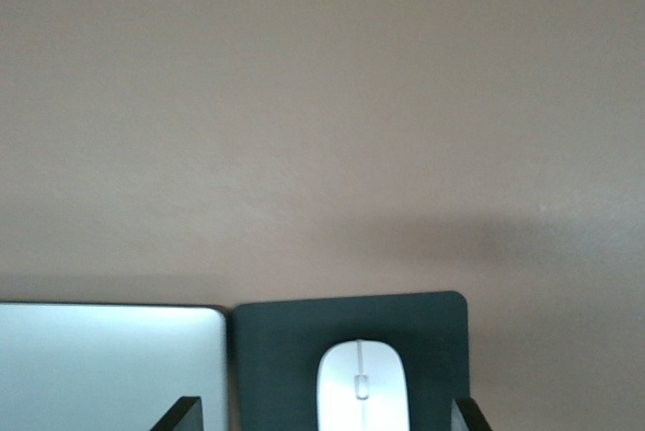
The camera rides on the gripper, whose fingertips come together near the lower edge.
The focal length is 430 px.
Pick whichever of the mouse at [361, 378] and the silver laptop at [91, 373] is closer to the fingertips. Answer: the mouse
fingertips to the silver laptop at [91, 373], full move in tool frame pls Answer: left: 6.5 inches, down: 0.9 inches, forward: 4.5 inches
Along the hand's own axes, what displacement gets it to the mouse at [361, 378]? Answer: right: 0.6 inches, down: 1.0 inches, forward: 4.4 inches
